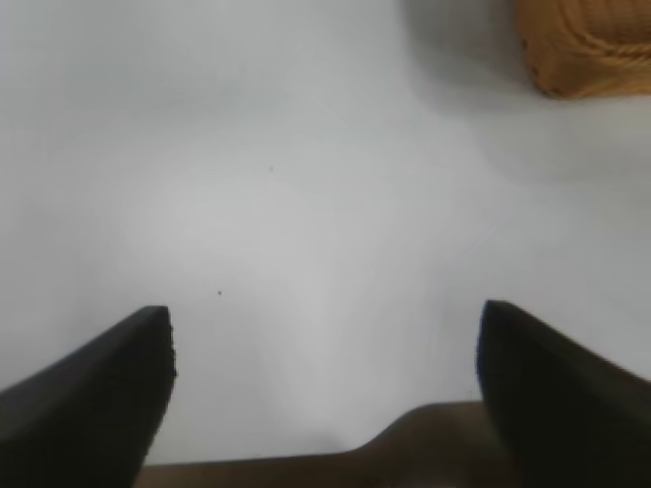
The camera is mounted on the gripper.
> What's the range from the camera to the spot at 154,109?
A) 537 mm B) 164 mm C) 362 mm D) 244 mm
C)
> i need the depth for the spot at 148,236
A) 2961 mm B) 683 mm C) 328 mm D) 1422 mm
C)
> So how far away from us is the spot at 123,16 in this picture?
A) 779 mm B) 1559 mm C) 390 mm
C)
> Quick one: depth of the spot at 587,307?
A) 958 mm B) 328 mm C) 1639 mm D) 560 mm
B)
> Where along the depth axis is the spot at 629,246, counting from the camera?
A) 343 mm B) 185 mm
A)
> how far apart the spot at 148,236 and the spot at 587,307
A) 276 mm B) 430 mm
A)
